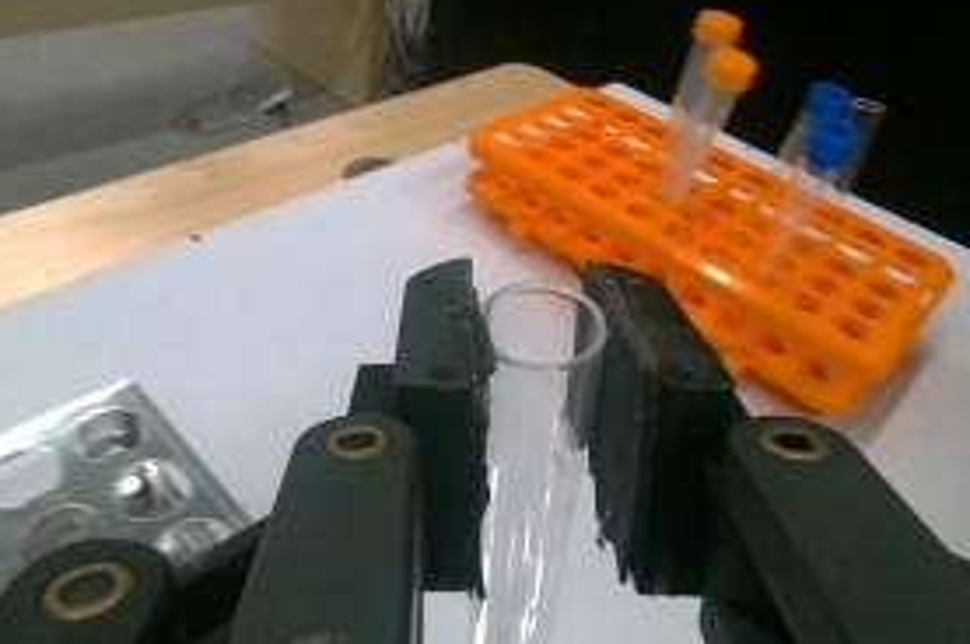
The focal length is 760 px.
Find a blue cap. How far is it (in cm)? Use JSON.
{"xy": [831, 134], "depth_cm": 30.2}
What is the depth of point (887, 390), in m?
0.382
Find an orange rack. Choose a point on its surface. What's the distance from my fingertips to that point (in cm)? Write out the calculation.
Where the fingertips would meet: at (519, 328), depth ≈ 11.2 cm
Orange rack: at (810, 299), depth ≈ 35.1 cm
Forward = object depth - fingertip depth = 35.1 - 11.2 = 23.9 cm
Right of the fingertips ≈ 15.6 cm
Down from the fingertips ≈ -0.9 cm
Total distance = √(forward² + right² + down²) = √(23.9² + 15.6² + (-0.9)²) = 28.6 cm
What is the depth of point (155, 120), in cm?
183.9
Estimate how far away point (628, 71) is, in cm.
133.0
